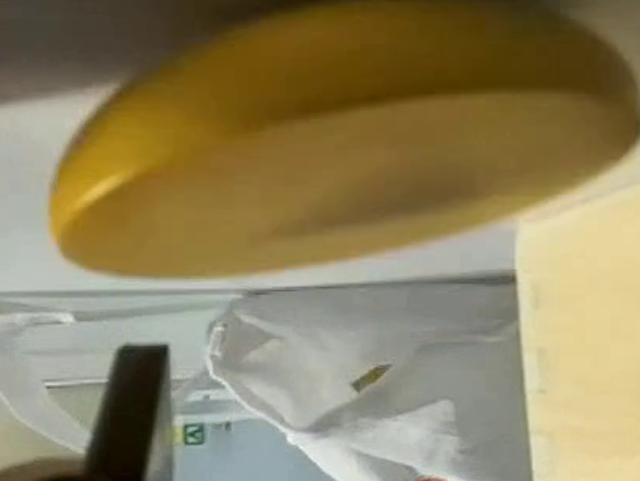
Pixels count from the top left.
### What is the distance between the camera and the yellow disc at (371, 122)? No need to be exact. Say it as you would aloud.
Twelve centimetres

